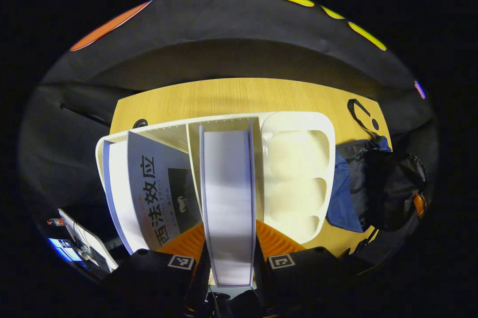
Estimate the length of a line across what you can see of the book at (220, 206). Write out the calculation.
Real size ≈ 4.1 cm
Edge pixels: (201, 207), (255, 205)
Apparent size = √((255 - 201)² + (207 - 205)²) = 54 px
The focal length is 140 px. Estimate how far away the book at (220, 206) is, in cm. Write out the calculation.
Depth = focal length · real size / apparent size = 140 · 4.1 / 54 = 10.6 cm
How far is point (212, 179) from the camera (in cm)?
10.3
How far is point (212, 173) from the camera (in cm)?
10.4
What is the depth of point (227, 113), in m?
0.33
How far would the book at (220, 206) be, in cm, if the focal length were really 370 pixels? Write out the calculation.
Depth = focal length · real size / apparent size = 370 · 4.1 / 54 = 28.1 cm
